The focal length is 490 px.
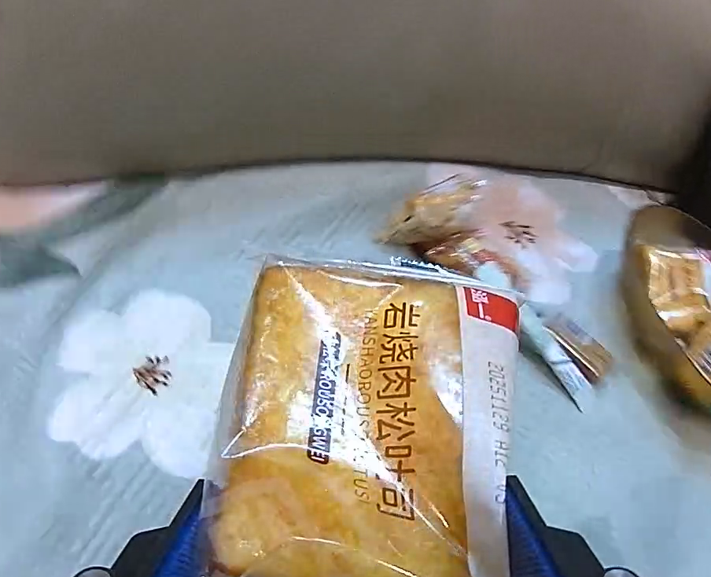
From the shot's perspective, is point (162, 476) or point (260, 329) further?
point (162, 476)

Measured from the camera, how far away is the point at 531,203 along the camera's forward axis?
0.51m

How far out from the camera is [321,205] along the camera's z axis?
1.379 feet

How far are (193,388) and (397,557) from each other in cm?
22.7

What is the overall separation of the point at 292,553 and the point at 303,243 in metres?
0.32

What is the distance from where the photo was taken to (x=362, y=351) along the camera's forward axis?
0.404ft

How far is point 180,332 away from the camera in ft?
1.04

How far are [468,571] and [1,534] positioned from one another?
10.23 inches

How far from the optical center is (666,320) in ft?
1.26

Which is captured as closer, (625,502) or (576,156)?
(625,502)

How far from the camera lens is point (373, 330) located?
12.6cm

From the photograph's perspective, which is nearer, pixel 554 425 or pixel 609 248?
pixel 554 425

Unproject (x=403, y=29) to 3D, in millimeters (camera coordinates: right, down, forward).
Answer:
(41, -229, 381)

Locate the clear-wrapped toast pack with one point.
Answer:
(353, 442)

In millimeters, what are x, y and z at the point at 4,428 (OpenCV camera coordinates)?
(-224, 79, 240)

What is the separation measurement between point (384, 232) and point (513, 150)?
0.21 m

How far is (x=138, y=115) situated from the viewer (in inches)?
13.97

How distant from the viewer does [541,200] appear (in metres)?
0.52
